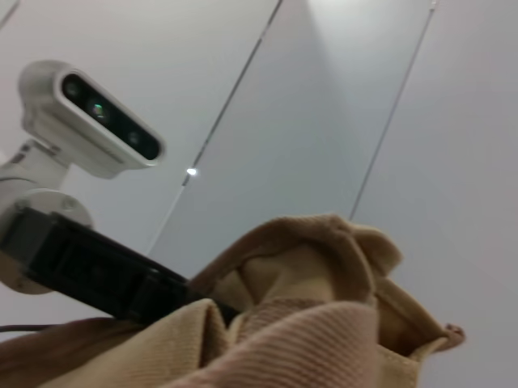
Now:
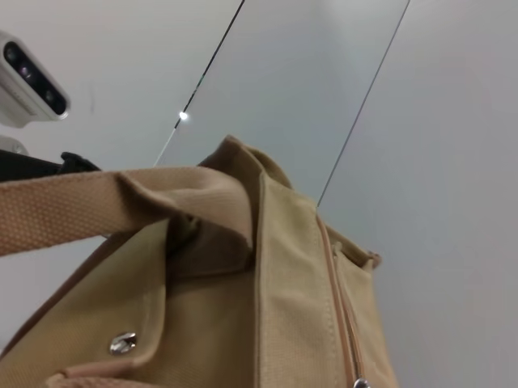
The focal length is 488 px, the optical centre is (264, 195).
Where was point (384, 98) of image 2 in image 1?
[394, 158]
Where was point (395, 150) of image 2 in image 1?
[409, 212]
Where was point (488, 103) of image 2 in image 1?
[503, 163]
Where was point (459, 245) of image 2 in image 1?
[484, 315]
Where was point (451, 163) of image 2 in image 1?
[469, 226]
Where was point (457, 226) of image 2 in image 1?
[481, 294]
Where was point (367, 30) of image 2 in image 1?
[373, 91]
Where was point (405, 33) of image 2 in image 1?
[412, 94]
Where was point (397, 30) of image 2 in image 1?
[404, 91]
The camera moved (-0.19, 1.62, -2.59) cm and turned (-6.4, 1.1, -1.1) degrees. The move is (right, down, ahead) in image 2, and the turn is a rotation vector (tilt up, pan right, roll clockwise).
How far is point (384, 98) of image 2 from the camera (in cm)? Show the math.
Same point in image 1: (394, 158)
Lens distortion: small
Corrected for the turn = (394, 158) rotated by (6.4, -1.1, 1.1) degrees = (387, 105)
Disparity in y = 105 − 98 = 7 px, too small to triangulate
Depth by eye ≈ 75.0 cm
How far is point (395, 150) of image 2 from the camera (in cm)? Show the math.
Same point in image 1: (409, 212)
Lens distortion: small
Corrected for the turn = (409, 212) rotated by (6.4, -1.1, 1.1) degrees = (399, 160)
Disparity in y = 160 − 150 = 10 px
Pixels from centre = 160 − 195 = -35 px
Depth = (focal length × move down − pixels from centre × move ahead) / disparity = (488 × 1.62 − (-35) × (-2.59)) / 10 = (790.56 − 90.65) / 10 = 699.91 / 10 = 70.0 cm
